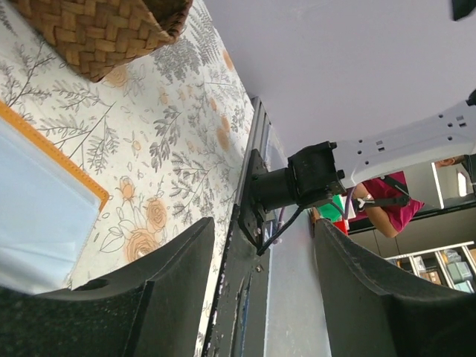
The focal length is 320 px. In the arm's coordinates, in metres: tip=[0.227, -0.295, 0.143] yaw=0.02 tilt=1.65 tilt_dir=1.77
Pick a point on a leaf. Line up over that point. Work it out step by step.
Leaf: pixel (113, 242)
Going straight down, the gripper lands at: (55, 286)
Offset right in the image: about 0.020 m
Offset up in the image: about 0.049 m
Image right, in the arm's axes = (cos(yaw), sin(yaw)) = (cos(0.02), sin(0.02)) = (1.000, 0.020)
Image up, in the arm's axes = (-sin(yaw), cos(yaw)) = (-0.020, 1.000)
Move = offset right * image right + offset up * image up = 0.020 * (1.000, 0.020) + 0.049 * (-0.020, 1.000) = (0.019, 0.049) m
Target = tip + move = (0.227, -0.295) + (0.019, 0.049) = (0.246, -0.246) m
Length of the move = sqrt(0.019^2 + 0.049^2) = 0.053 m
Lined up to begin with (within 0.02 m)? 0.053 >= 0.02, so no
